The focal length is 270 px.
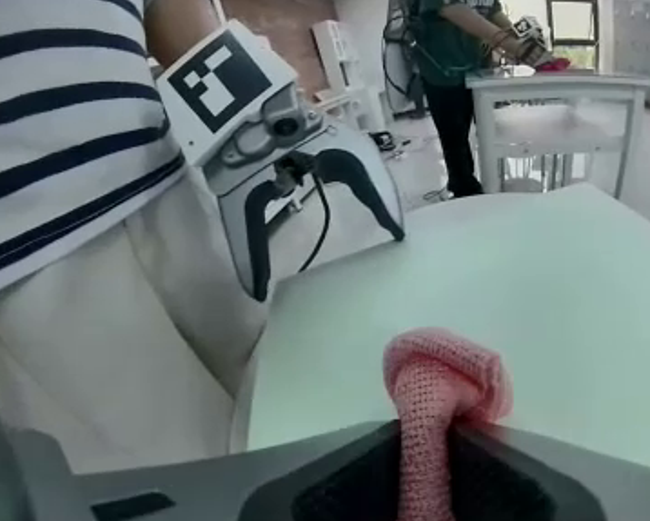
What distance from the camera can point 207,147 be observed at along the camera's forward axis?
0.182 metres

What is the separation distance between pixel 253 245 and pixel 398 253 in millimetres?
114

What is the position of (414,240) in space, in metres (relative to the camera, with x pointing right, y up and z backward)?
(0.072, 0.017, -0.216)

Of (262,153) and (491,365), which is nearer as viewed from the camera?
(491,365)

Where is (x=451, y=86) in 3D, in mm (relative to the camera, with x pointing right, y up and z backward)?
(558, 893, -1155)

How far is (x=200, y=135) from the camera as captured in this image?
17.9cm

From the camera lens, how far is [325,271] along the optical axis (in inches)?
9.12

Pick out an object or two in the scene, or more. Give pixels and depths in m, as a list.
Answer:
- pink cloth [431, 445]: 0.080 m

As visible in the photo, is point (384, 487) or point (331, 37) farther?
point (331, 37)

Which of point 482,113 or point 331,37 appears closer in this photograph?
point 482,113

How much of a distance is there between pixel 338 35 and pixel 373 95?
1.091 m

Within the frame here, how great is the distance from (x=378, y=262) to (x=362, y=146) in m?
0.092

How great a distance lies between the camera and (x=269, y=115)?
7.10 inches

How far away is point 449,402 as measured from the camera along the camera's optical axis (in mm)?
85

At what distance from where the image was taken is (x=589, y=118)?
67.8 centimetres

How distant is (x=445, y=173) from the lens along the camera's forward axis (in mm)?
2045

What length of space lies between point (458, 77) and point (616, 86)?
81.2cm

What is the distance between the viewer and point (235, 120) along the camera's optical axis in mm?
178
